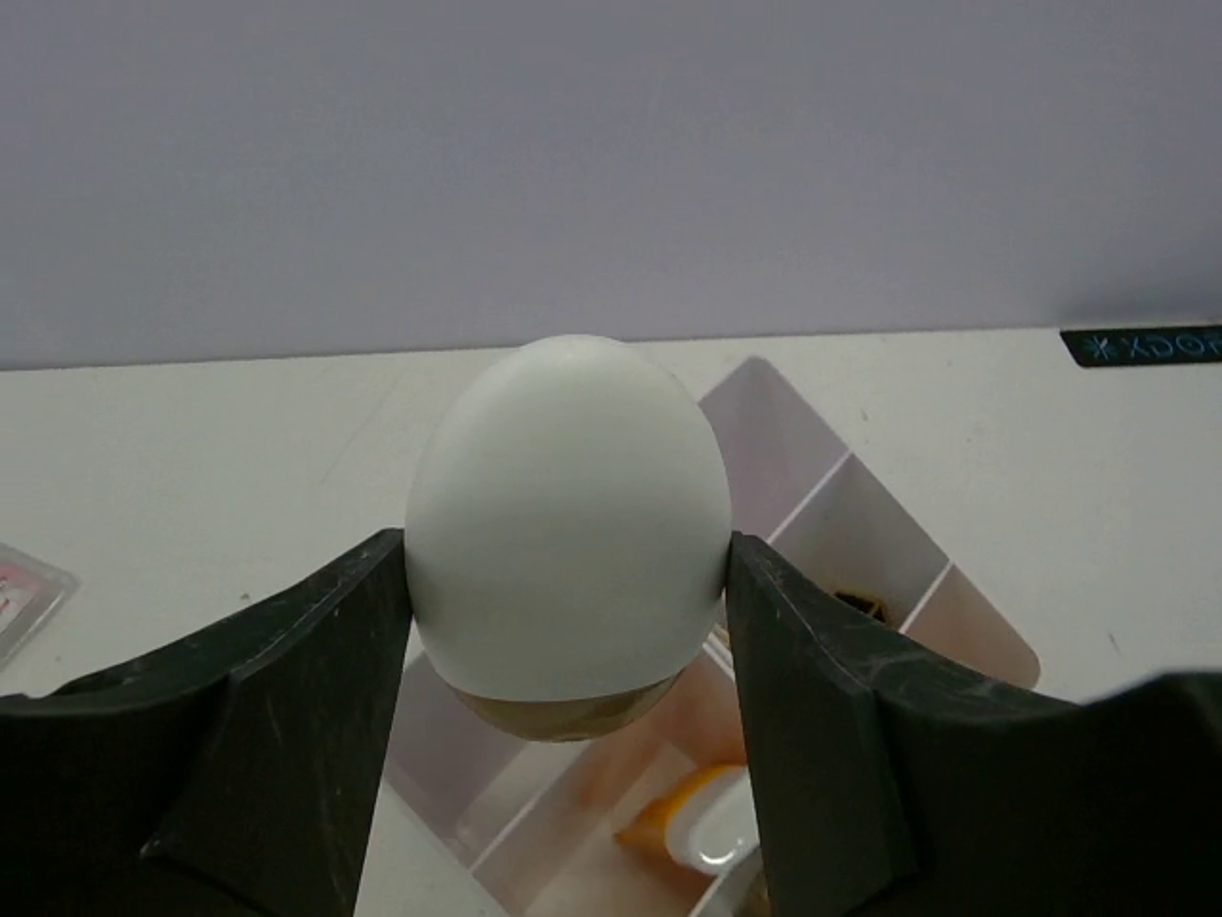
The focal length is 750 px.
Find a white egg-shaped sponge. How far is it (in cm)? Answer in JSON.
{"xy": [571, 507], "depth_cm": 13.0}
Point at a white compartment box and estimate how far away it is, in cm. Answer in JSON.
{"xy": [841, 482], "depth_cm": 28.5}
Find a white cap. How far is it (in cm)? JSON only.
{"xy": [697, 831], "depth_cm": 20.3}
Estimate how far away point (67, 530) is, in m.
0.401
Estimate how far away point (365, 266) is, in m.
0.424
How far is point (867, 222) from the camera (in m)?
0.413
